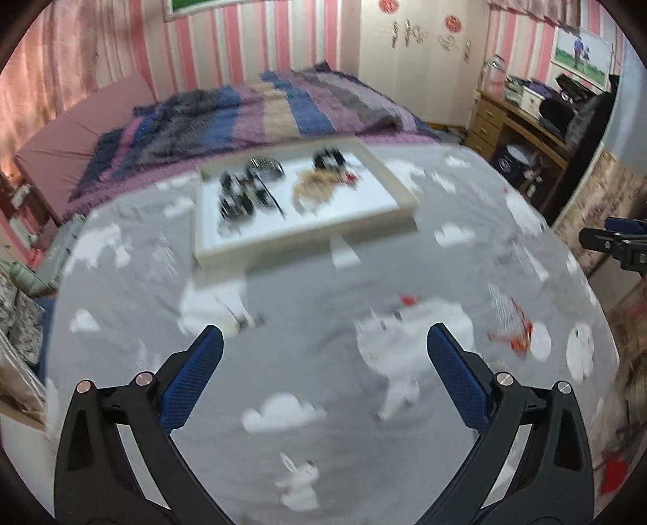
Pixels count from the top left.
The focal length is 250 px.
<question>Can you tell how far the grey cloud-print sheet @ x=283, y=323 is from the camera in inches? Just the number.</question>
<answer>10.6</answer>
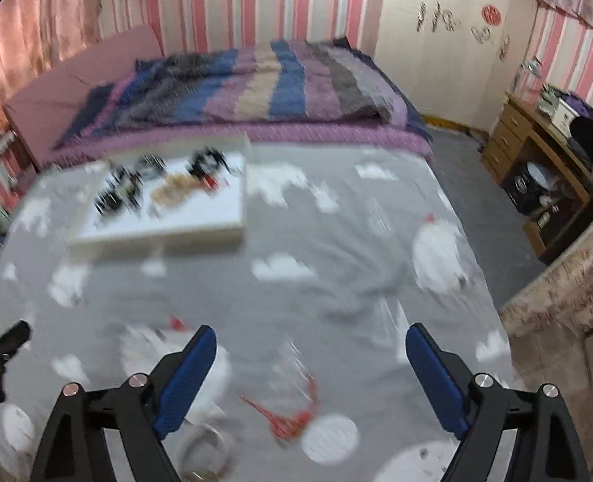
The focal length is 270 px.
<question>Can you tell how far the spot at pixel x=403, y=33 is from the camera in inches? Just the number.</question>
<answer>63.6</answer>
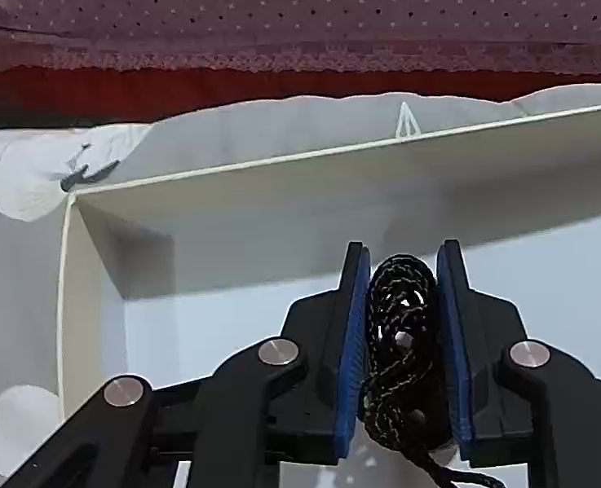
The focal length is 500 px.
<question>Can you tell how far the white tray @ x=483, y=142 is from the camera in inches? Just the number.</question>
<answer>4.9</answer>
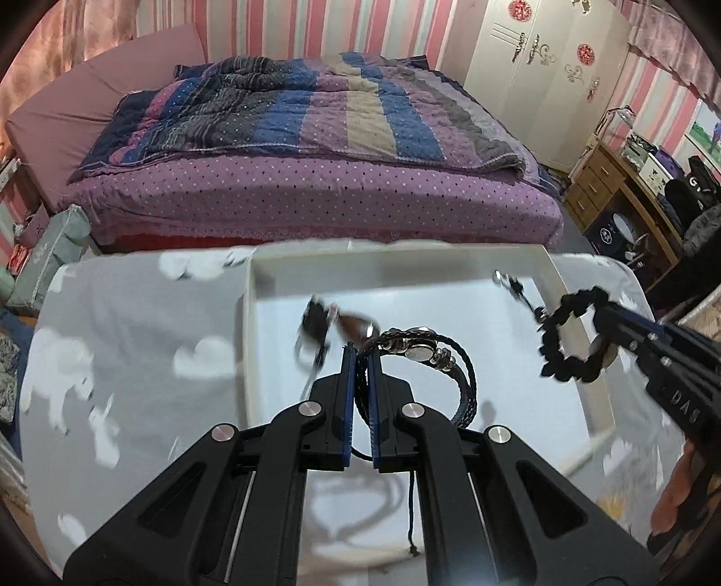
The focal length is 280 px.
<question>Can you tell how far the white tray @ x=250, y=315 is from the camera in inches? Just the number.</question>
<answer>7.9</answer>
